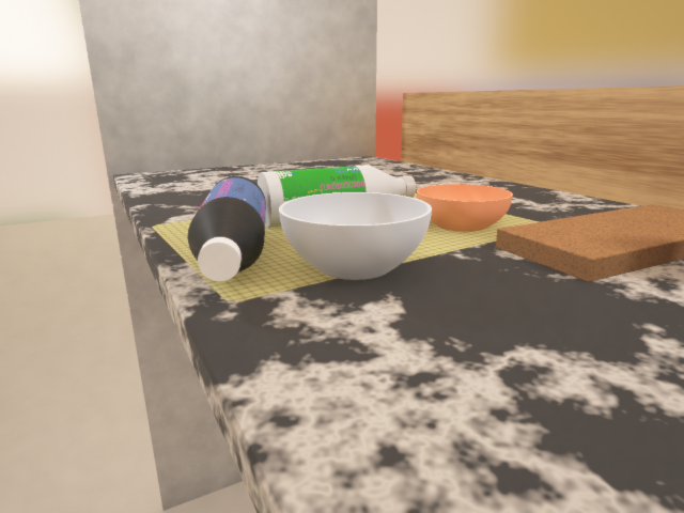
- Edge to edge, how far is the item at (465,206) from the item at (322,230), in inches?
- 3.0 in
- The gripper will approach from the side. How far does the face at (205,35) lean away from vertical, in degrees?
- 0°
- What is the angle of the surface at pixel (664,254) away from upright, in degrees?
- 0°
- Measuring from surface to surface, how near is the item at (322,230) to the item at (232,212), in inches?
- 0.6 in
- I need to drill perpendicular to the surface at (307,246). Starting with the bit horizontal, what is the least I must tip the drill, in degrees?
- 23°
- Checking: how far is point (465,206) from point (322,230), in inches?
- 8.2 in
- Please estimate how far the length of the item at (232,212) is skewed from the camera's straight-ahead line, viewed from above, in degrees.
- 8°
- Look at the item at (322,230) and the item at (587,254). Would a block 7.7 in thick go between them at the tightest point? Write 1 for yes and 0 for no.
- 0
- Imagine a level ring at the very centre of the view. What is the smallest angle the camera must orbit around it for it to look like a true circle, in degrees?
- 72°
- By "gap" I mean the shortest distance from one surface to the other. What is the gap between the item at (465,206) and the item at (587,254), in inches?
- 1.4 in
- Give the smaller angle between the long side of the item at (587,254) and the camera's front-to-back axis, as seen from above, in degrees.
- 65°
